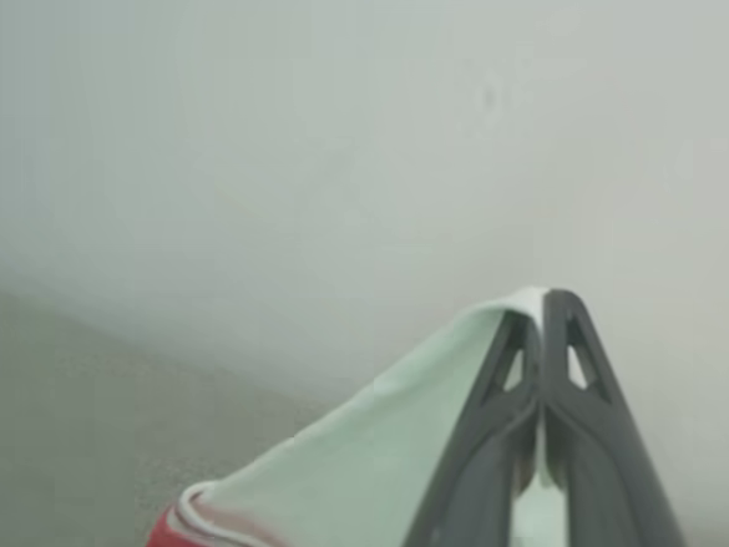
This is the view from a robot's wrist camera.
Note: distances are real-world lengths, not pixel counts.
- point (649, 333) to point (401, 121) dist: 335 mm
- point (327, 202) camera range: 556 mm
- depth to point (217, 70): 524 mm
